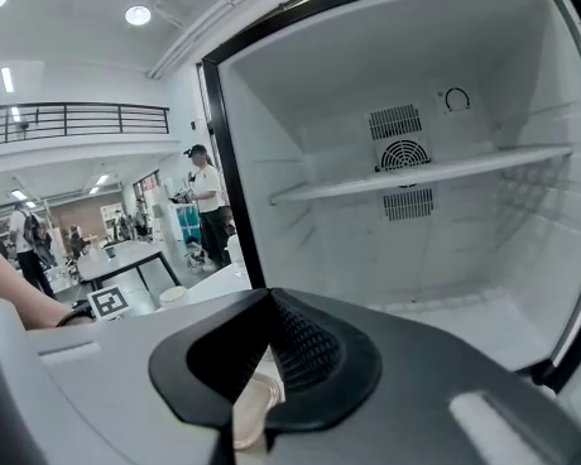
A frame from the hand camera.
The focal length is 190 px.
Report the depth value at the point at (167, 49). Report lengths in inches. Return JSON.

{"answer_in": 100.3}

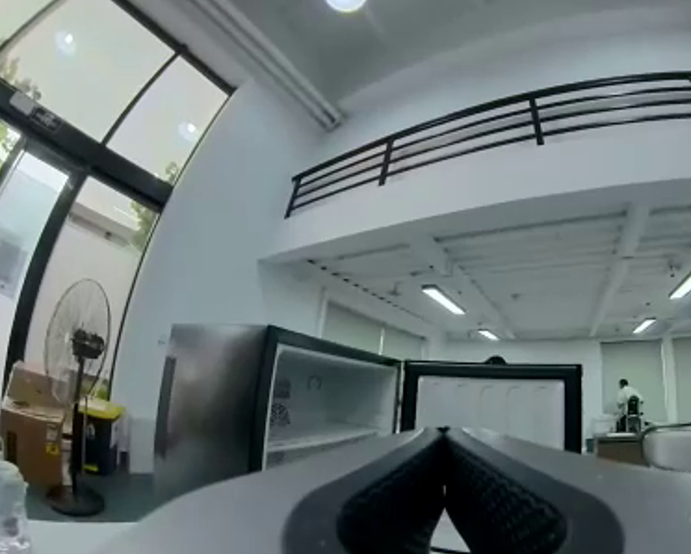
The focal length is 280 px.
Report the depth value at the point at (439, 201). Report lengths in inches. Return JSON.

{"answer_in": 77.4}

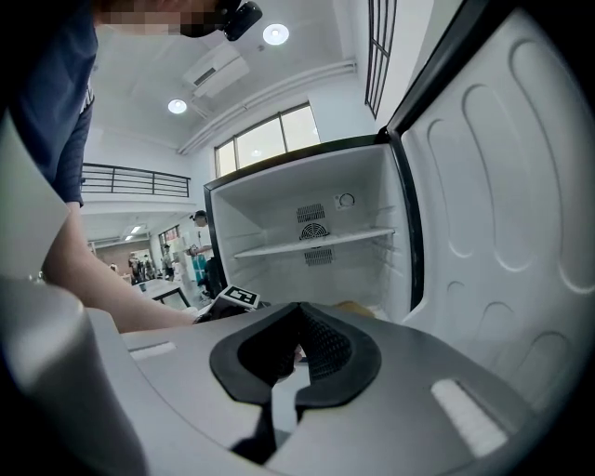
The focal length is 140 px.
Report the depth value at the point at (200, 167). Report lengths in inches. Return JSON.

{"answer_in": 149.5}

